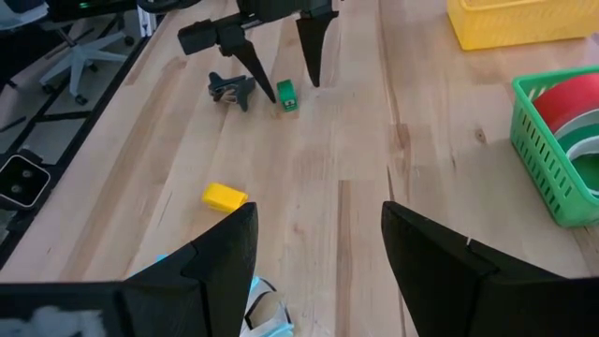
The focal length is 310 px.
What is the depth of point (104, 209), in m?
0.307
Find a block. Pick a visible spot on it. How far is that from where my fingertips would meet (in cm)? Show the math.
Where the fingertips would meet: at (326, 218), depth ≈ 10.9 cm
Block: at (286, 95), depth ≈ 33.0 cm
Ahead = object depth − fingertip depth = 33.0 − 10.9 = 22.1 cm
Right of the fingertips ≈ -2.2 cm
Down from the fingertips ≈ -9.5 cm
Distance = √(ahead² + right² + down²) = √(22.1² + (-2.2)² + (-9.5)²) = 24.2 cm
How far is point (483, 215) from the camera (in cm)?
23.1
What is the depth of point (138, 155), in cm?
34.4
